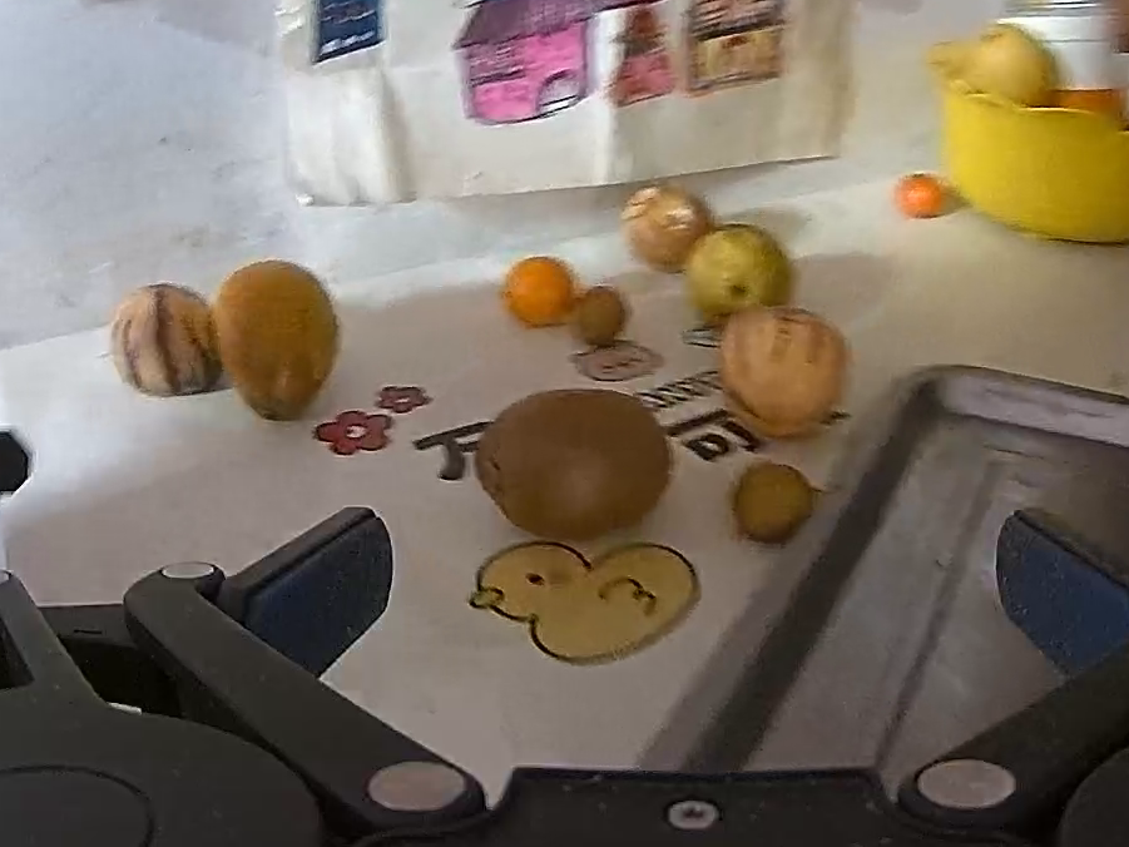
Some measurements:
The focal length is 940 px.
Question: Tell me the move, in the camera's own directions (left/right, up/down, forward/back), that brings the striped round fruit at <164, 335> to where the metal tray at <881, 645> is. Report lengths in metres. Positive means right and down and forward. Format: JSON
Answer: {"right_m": 0.277, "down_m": 0.091, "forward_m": -0.073}

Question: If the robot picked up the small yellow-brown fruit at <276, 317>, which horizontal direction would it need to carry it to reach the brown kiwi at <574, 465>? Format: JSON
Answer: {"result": "right"}

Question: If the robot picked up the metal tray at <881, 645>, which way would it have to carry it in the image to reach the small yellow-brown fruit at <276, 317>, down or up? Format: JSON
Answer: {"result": "up"}

